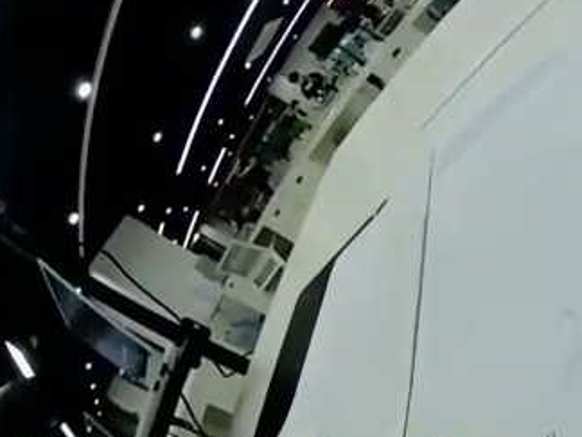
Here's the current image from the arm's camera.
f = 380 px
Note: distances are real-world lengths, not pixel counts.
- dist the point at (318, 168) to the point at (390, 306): 2.52 metres
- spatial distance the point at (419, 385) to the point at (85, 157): 3.90 metres
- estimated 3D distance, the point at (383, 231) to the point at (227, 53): 5.40 metres
